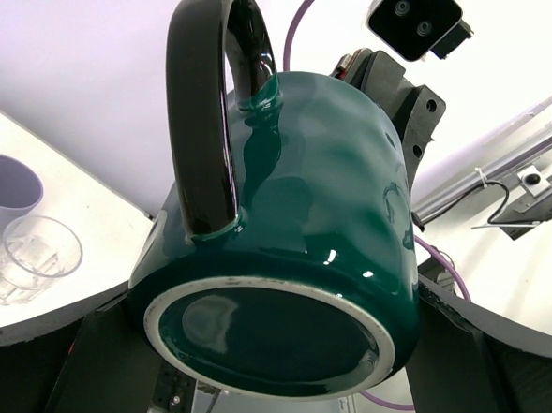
An arrow in the image starts at the lavender tumbler and ends at the dark teal mug. Ignoring vertical movement, which way does it point, left or right?
Right
Suppose someone insists the dark teal mug is not closer to the camera than the lavender tumbler. Are they wrong or right?
Wrong
Is the dark teal mug's center x pixel coordinate greater than the lavender tumbler's?
Yes
Reading the image from its top edge downward, does the dark teal mug come before the lavender tumbler?
No
If a banner gradually covered the image from the bottom up, which of the dark teal mug or the lavender tumbler would be hidden first?
The dark teal mug
